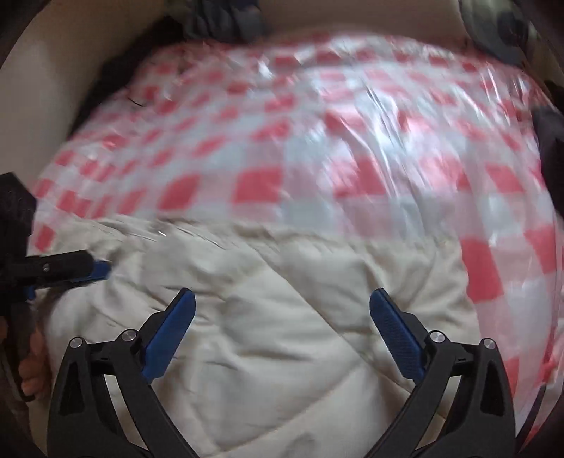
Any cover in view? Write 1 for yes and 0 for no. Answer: 1
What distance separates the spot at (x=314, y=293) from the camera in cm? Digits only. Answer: 14.4
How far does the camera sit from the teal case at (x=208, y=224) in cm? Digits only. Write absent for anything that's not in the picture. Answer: absent
